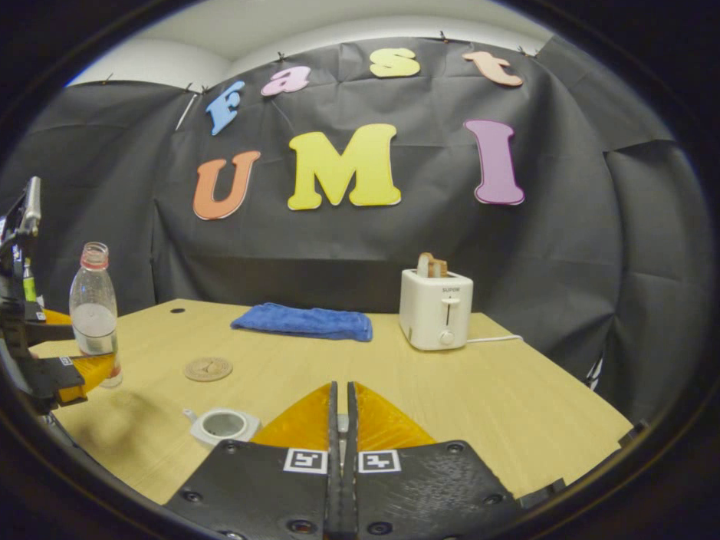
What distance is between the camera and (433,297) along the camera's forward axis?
0.455m

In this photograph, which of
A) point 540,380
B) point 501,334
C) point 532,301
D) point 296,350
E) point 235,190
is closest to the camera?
point 540,380

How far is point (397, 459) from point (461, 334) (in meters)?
0.452

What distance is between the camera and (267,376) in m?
0.355

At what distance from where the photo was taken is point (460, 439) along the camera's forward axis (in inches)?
7.88

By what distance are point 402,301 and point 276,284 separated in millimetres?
410

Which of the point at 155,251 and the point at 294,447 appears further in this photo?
the point at 155,251

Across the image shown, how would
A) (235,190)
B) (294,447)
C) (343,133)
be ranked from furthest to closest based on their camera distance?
(235,190) → (343,133) → (294,447)

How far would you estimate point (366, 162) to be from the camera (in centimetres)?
67.7

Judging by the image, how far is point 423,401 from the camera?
0.294 meters

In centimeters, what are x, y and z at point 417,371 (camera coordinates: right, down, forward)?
(10.4, 20.3, 39.0)

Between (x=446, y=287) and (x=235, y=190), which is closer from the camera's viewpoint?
(x=446, y=287)

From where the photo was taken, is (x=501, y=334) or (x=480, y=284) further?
(x=480, y=284)

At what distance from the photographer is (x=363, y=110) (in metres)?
0.663

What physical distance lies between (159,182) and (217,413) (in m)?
1.224

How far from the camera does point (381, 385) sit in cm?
34.7

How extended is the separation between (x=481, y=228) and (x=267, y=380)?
0.654 m

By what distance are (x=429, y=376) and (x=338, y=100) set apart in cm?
97.3

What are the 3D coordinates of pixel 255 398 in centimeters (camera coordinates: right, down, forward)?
(-15.0, 21.2, 28.6)

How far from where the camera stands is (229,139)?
31.25 inches

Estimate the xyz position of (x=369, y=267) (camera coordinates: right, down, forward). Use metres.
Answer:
(0.029, -0.009, 0.700)

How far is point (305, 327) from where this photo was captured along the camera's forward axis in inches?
22.21

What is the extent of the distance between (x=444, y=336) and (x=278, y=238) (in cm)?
58.9
